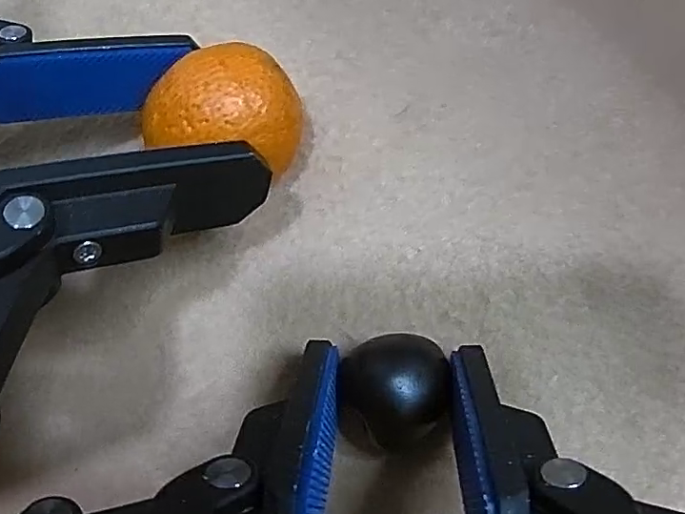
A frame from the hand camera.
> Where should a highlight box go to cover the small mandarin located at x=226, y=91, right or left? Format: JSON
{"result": "left"}
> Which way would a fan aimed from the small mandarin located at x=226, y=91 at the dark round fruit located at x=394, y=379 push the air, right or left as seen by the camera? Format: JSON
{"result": "right"}
